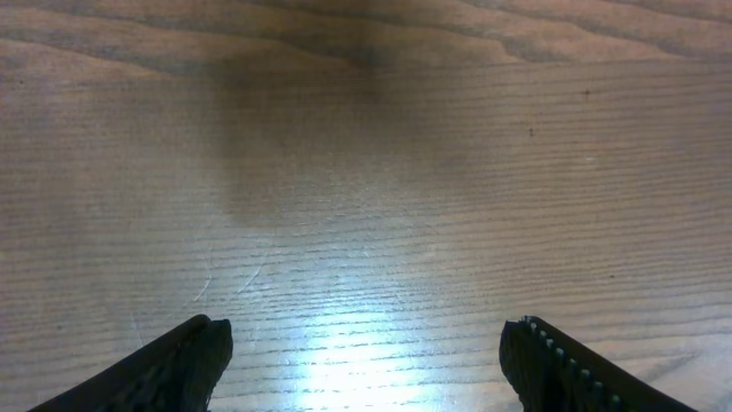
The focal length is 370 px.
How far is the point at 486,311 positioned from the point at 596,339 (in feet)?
0.245

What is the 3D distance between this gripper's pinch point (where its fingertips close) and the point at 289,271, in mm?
100

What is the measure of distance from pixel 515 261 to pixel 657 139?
111 mm

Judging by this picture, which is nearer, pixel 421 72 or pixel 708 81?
pixel 421 72

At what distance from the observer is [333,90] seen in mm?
181

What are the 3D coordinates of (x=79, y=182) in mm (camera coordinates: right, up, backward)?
(-132, 11, -167)

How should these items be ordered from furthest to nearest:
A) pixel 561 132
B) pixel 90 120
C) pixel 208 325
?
pixel 561 132 > pixel 90 120 > pixel 208 325

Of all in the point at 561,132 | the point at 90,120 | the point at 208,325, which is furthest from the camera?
the point at 561,132

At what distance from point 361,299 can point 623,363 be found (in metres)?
0.170

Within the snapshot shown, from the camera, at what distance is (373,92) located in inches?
7.26

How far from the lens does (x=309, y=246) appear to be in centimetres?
18.7

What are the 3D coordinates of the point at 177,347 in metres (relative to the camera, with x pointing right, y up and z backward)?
(-0.040, -0.029, -0.077)

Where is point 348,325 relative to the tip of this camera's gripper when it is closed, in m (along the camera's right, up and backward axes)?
(-0.010, -0.029, -0.100)

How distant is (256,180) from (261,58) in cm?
5.7

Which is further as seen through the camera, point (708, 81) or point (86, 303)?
point (708, 81)

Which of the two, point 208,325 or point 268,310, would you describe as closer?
point 208,325

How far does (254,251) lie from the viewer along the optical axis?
0.183 m

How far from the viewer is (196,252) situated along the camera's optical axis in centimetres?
17.9

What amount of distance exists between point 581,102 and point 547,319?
12.4cm

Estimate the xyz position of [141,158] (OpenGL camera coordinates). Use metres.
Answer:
(-0.105, 0.022, -0.171)

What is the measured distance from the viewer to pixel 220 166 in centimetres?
17.7

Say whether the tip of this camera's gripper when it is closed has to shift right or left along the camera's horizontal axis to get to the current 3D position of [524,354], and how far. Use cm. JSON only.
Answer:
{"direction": "right", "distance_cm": 3.9}

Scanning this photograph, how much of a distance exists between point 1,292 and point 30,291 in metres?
0.011

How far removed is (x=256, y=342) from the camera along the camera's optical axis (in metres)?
0.188

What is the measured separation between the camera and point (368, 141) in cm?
18.7

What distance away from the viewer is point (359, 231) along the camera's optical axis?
7.51 inches

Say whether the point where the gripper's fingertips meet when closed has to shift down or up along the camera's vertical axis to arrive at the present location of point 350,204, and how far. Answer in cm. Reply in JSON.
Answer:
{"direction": "up", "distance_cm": 3.5}
